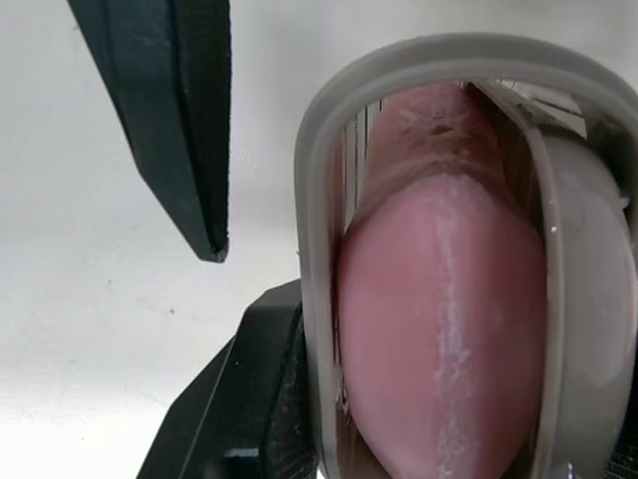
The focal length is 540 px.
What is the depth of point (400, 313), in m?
0.06
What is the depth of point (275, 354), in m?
0.06
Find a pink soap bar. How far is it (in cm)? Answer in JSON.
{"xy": [441, 261], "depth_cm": 5.6}
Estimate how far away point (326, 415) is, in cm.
6.8
